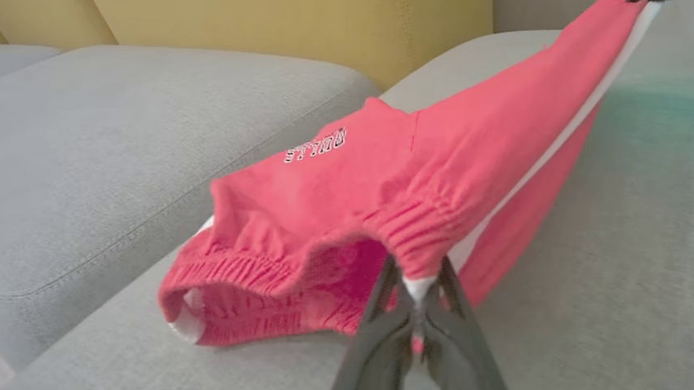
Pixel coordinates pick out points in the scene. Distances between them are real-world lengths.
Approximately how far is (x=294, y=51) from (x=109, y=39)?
875mm

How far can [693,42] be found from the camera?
379 mm

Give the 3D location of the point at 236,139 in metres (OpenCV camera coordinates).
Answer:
(-0.130, -0.066, 0.518)

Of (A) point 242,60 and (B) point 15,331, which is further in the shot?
(A) point 242,60

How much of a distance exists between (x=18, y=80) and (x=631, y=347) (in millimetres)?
1234

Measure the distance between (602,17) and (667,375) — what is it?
0.24m

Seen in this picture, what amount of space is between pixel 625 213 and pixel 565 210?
3.3 centimetres

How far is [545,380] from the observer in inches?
5.75

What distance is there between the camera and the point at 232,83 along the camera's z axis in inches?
24.69

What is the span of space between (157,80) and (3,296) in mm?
409

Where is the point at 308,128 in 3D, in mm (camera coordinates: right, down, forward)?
(-49, -88, 559)

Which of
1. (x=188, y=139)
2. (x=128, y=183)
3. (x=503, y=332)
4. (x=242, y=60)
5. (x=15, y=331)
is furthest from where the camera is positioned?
(x=242, y=60)

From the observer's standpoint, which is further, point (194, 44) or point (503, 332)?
point (194, 44)

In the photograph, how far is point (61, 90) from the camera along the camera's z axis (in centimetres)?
80.1

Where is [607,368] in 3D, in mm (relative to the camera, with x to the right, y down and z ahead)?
(106, 71, 143)

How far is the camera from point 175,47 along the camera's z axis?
1000 millimetres

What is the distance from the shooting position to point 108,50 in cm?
111.1

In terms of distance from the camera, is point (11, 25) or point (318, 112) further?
point (11, 25)

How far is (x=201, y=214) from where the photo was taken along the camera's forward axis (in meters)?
0.47

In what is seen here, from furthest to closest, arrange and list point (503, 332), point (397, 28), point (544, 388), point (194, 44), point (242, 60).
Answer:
point (194, 44), point (242, 60), point (397, 28), point (503, 332), point (544, 388)

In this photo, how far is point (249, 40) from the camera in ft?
2.89

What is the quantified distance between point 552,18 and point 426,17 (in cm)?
30.0

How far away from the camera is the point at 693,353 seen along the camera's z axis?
0.14m
